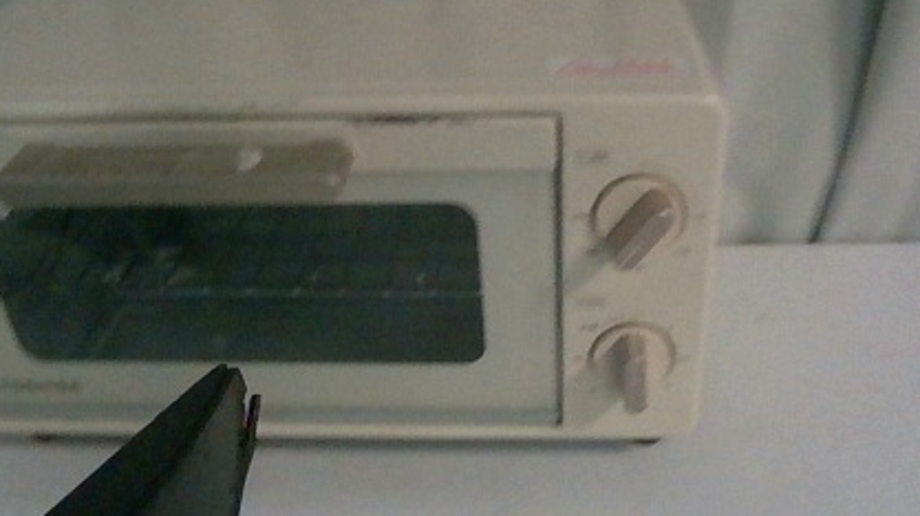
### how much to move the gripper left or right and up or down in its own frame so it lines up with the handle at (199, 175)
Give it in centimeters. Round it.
Left 12 cm / down 9 cm

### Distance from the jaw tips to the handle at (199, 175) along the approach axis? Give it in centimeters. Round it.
About 20 cm

